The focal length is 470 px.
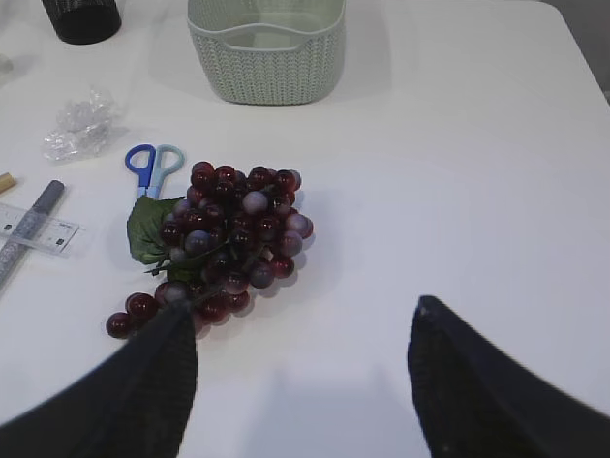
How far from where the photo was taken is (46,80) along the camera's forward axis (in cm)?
53.8

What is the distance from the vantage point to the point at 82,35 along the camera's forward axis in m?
0.572

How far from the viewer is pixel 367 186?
0.444 m

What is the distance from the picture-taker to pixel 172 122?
0.496 meters

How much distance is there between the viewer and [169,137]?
48.4 centimetres

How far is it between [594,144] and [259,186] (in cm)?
34.4

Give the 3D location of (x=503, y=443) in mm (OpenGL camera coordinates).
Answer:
(29, -32, -72)

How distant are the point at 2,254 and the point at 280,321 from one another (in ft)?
0.766

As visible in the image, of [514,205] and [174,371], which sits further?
[514,205]

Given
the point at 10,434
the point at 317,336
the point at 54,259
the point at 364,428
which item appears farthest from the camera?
the point at 54,259

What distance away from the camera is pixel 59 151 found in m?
0.464

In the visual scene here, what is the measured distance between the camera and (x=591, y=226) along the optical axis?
41.5cm

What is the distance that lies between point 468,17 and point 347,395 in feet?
1.652

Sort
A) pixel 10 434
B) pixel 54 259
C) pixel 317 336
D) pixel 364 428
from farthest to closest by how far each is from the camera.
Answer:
pixel 54 259 > pixel 317 336 > pixel 364 428 > pixel 10 434

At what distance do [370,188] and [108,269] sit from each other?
0.782ft

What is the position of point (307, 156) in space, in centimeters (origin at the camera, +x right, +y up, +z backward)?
(0.2, 7.2, -46.7)

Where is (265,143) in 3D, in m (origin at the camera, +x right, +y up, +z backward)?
(-0.040, 0.086, -0.477)

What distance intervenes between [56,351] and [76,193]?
0.502 ft

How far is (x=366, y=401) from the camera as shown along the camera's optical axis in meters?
0.332

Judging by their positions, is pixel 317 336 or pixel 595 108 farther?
pixel 595 108

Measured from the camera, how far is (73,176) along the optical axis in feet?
1.485

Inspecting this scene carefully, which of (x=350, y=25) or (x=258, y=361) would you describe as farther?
(x=350, y=25)

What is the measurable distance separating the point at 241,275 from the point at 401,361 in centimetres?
13.1
